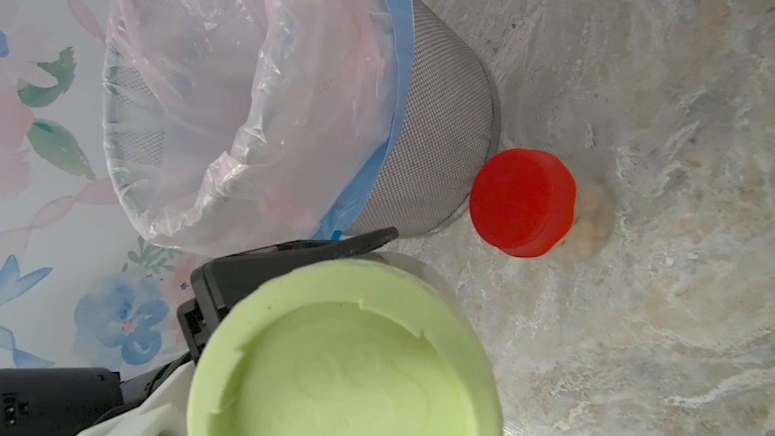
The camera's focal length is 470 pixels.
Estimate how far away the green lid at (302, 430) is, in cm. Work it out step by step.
Real size ≈ 7.4 cm
Edges: (188, 430), (501, 430)
Apparent size = 501 − 188 = 313 px
Depth = focal length × real size ÷ apparent size = 470 × 7.4 ÷ 313 = 11.1 cm
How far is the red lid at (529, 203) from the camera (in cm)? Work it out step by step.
Real size ≈ 7.1 cm
Edges: (470, 199), (573, 207)
Apparent size = √((573 − 470)² + (207 − 199)²) = 103 px
Depth = focal length × real size ÷ apparent size = 470 × 7.1 ÷ 103 = 32.4 cm
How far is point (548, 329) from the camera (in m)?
0.43
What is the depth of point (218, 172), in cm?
27.4
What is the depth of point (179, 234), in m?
0.31
